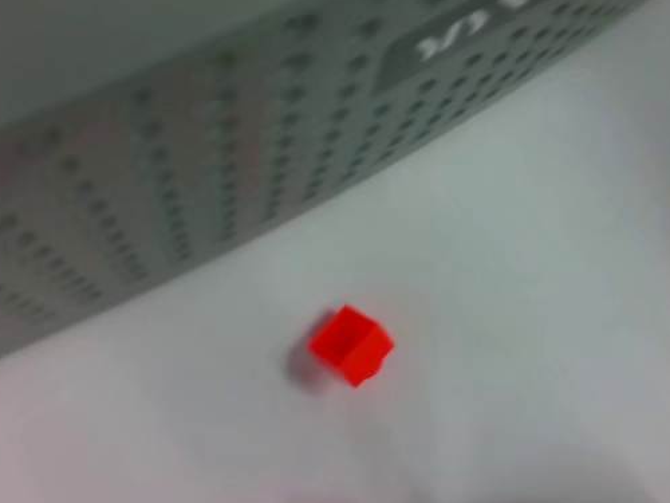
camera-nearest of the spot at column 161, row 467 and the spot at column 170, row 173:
The spot at column 170, row 173
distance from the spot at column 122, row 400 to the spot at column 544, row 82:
14.6cm
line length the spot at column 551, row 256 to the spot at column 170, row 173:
14.0cm
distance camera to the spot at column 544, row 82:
23.7cm
